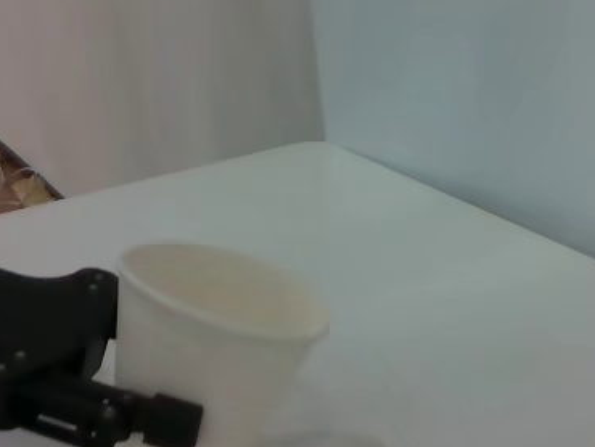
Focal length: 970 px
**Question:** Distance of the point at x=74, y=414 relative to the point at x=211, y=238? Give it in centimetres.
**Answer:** 32.2 centimetres

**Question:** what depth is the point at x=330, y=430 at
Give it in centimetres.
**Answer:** 43.7 centimetres

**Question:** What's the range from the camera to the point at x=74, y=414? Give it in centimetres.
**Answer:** 34.2 centimetres

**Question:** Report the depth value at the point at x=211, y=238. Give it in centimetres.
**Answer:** 65.8 centimetres

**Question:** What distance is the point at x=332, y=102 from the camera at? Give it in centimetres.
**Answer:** 81.3 centimetres

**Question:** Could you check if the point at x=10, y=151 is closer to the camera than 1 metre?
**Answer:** no

